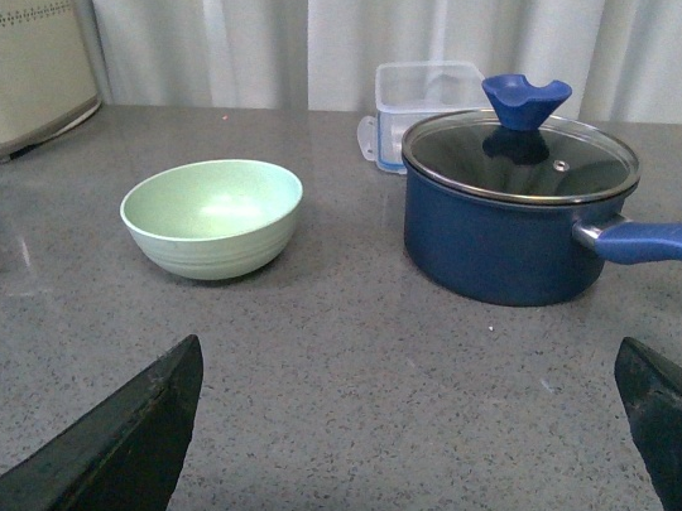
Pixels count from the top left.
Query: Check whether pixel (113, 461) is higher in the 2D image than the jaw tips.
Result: No.
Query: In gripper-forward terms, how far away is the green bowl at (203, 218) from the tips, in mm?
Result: About 307mm.
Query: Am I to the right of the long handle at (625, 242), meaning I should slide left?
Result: No.
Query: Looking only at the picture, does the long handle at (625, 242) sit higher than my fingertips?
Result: Yes.
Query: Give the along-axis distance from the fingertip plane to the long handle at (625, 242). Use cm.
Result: About 17.1cm.
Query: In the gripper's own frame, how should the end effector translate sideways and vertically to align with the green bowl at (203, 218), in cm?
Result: 14.2cm to the left, then 13.4cm down.
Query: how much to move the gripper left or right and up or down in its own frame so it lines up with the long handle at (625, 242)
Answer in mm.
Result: 145mm to the right, then 77mm down.
